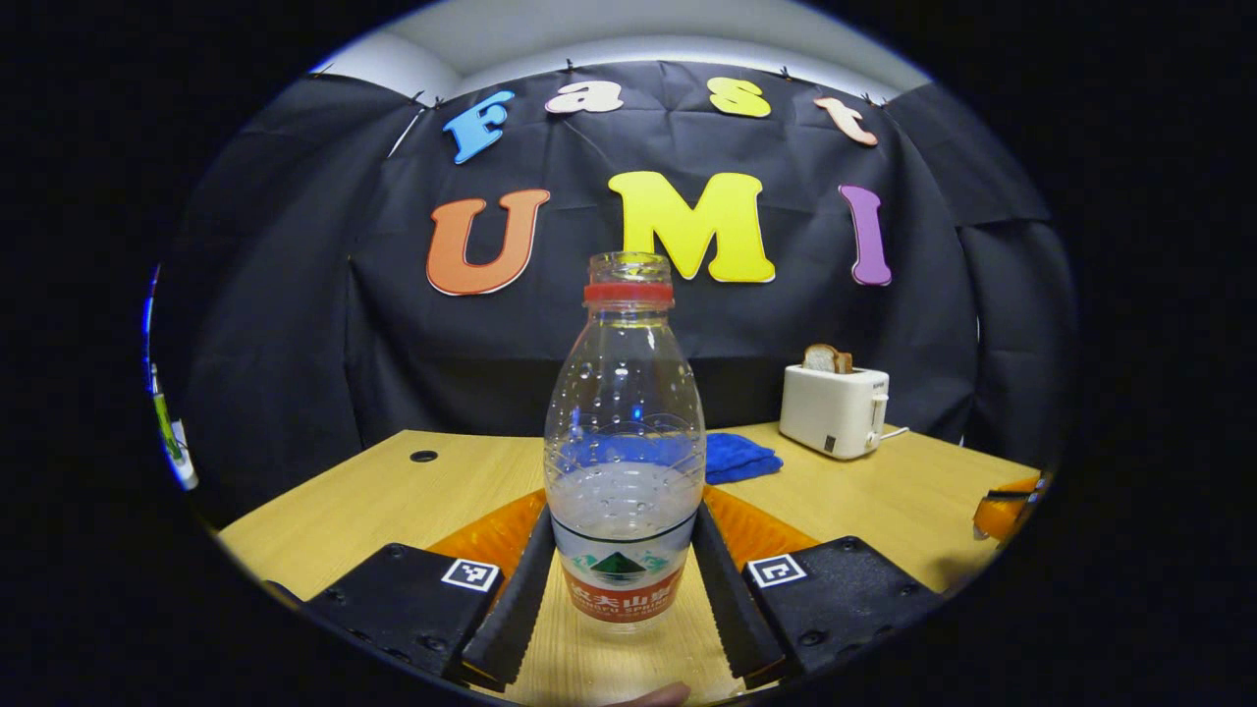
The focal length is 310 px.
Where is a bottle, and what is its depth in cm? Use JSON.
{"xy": [626, 435], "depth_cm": 9.0}
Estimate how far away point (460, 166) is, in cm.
57.0
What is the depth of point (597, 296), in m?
0.096
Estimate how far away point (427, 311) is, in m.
0.565
